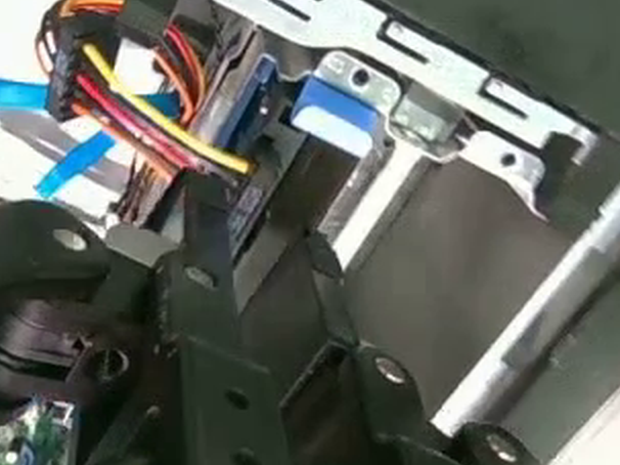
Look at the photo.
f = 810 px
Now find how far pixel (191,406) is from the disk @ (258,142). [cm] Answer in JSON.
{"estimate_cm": 9.7}
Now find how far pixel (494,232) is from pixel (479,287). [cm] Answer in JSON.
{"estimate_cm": 1.9}
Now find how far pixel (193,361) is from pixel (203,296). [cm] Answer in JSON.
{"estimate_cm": 2.3}
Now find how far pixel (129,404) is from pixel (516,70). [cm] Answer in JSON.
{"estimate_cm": 9.3}
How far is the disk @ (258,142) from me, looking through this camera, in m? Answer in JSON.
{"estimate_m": 0.175}
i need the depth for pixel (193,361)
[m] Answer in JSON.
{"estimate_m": 0.094}
